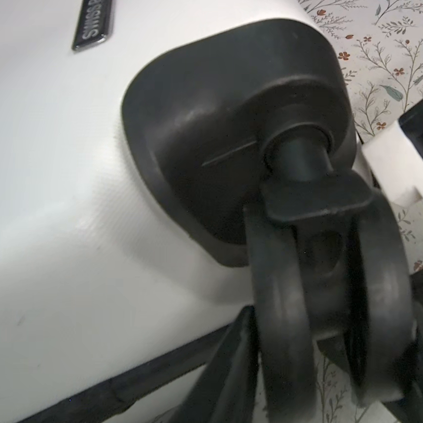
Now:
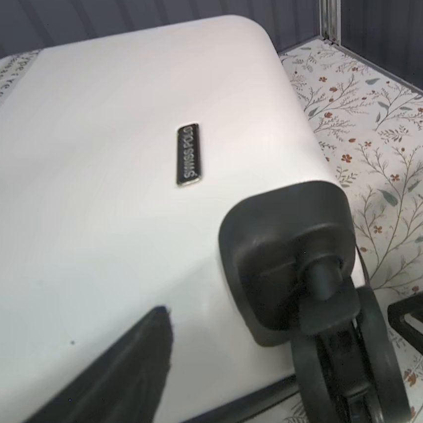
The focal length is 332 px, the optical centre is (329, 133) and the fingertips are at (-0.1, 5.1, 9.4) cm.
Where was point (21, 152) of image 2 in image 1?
out of view
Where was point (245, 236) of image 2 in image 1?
[167, 104]
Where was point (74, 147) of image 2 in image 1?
out of view
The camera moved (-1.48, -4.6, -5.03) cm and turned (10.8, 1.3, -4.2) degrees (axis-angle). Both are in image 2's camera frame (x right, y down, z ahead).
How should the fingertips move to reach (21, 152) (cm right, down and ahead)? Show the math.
In image 1: out of view, so can't triangulate
Estimated depth ≈ 22.5 cm
Right of the camera = (x − centre x) × depth / focal length = (21 − 329) × 22.5 / 332 = -20.9 cm
Down from the camera = (y − centre y) × depth / focal length = (152 − 133) × 22.5 / 332 = 1.3 cm
From the fingertips = (right, down, depth) − fingertips = (-20.9, 1.3, 22.5) − (-0.1, 5.1, 9.4) = (-20.8, -3.8, 13.1) cm
Would closing now pinch that exact spot? no
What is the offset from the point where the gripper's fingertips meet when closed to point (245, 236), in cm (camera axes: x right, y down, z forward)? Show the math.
In image 1: (167, 104)
Lens distortion: small, but non-square pixels can throw off triangulation
Estimated depth ≈ 16.9 cm
Right of the camera ≈ -4.3 cm
Down from the camera ≈ 4.9 cm
From the fingertips = (right, down, depth) − fingertips = (-4.3, 4.9, 16.9) − (-0.1, 5.1, 9.4) = (-4.2, -0.2, 7.5) cm
Would closing now pinch that exact spot? no
